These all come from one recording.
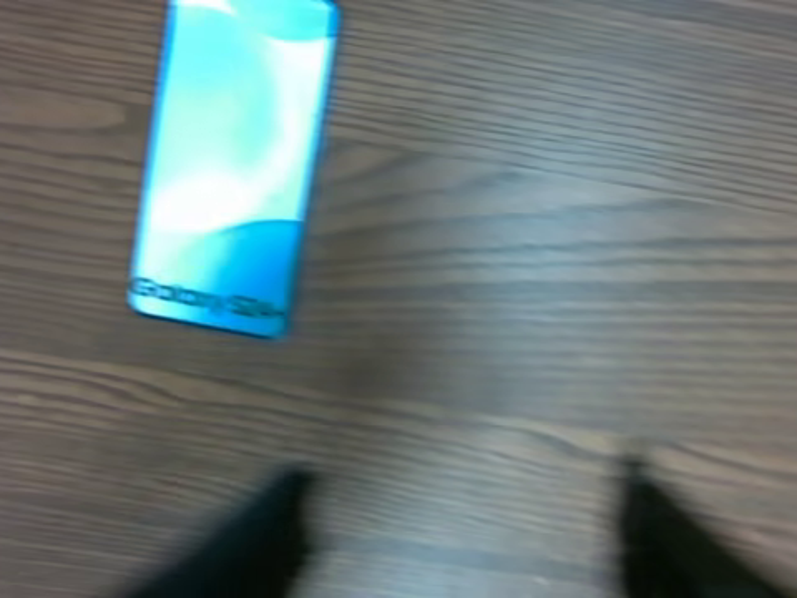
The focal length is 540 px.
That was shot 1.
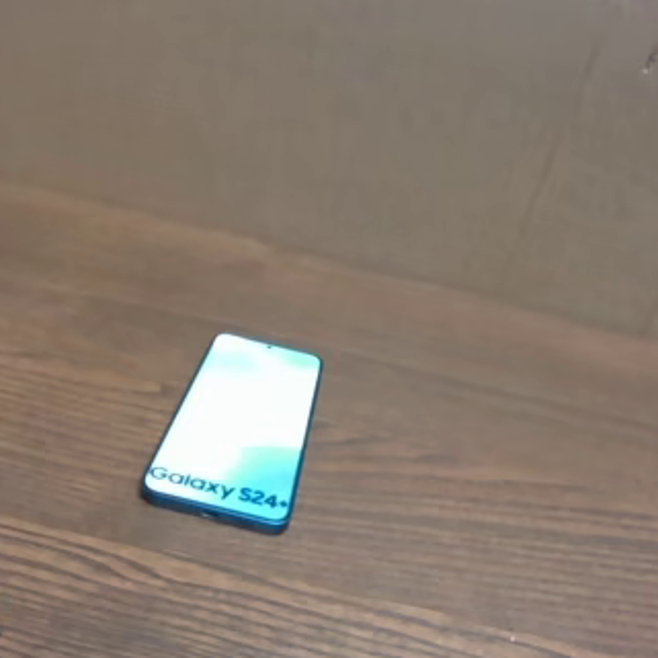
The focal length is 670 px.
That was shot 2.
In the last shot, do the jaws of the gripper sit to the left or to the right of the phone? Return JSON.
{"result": "right"}

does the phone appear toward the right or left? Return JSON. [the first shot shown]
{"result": "left"}

